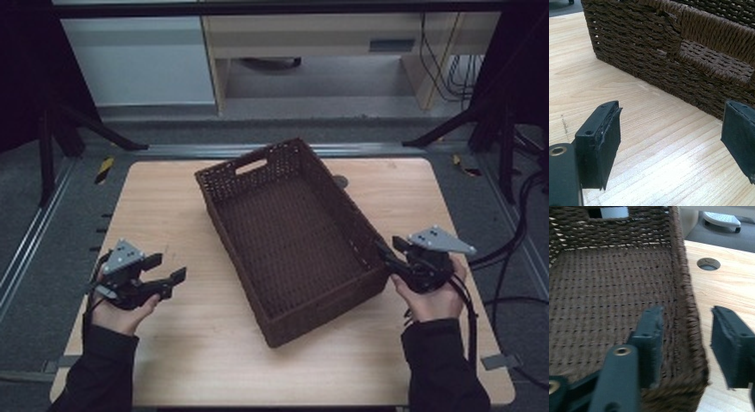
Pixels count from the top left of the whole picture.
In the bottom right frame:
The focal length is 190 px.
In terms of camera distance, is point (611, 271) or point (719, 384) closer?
point (719, 384)

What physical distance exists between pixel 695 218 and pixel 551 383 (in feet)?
6.603

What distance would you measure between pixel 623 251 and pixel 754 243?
1529 millimetres

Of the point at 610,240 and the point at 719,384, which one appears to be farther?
the point at 610,240

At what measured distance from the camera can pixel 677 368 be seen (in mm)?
221

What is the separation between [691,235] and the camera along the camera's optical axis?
170.2 cm

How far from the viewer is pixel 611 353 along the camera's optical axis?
0.243ft

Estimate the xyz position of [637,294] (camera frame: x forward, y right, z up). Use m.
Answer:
(0.315, -0.023, 0.024)

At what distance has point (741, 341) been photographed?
7.0 centimetres

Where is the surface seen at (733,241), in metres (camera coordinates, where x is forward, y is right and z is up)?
(1.574, 0.723, 0.595)

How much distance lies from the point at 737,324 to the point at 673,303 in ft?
0.708

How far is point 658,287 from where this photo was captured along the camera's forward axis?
325 mm

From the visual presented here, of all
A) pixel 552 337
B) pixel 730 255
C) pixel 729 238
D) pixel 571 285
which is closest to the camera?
pixel 552 337

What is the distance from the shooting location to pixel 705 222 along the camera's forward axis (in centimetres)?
187.7

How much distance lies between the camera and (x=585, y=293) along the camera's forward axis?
329mm

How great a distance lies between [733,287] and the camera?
32.7 cm

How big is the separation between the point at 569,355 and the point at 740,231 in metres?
1.907
